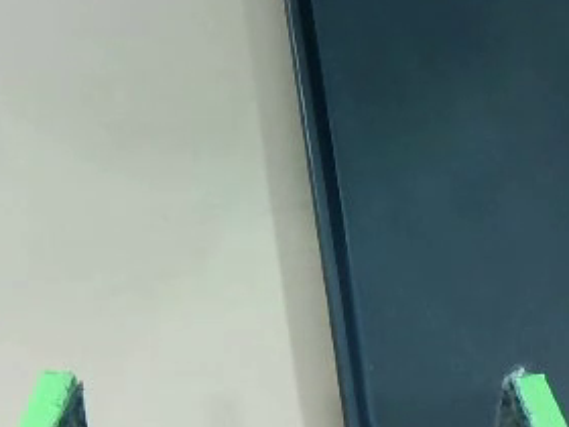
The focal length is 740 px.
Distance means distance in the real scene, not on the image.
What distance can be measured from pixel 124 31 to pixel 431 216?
14.3 centimetres

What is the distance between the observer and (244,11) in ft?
0.931

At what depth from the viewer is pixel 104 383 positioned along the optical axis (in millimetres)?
258

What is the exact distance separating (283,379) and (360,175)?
3.34 inches

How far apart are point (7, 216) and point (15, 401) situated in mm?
68

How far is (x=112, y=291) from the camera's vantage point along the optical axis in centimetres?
26.2

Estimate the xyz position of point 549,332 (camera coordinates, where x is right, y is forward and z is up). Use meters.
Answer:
(0.116, 0.305, -0.053)

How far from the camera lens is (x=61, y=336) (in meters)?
0.256

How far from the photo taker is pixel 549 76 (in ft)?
1.040

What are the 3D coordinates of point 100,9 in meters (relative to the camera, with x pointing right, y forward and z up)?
(-0.071, 0.269, 0.078)

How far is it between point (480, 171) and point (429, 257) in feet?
0.144

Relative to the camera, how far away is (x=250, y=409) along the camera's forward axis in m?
0.271

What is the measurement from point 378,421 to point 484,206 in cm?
10.0

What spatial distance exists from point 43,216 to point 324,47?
5.03 inches

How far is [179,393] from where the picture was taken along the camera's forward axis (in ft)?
0.869

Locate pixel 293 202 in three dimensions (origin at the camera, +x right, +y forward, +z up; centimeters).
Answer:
(0.4, 28.3, 0.4)

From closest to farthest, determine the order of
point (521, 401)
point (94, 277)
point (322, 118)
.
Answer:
point (521, 401)
point (94, 277)
point (322, 118)

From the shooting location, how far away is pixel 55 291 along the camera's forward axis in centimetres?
25.7

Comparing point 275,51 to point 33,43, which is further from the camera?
point 275,51

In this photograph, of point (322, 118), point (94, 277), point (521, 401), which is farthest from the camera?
point (322, 118)

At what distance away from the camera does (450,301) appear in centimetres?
29.4

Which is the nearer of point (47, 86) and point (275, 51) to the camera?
point (47, 86)

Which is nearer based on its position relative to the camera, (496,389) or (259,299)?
(259,299)
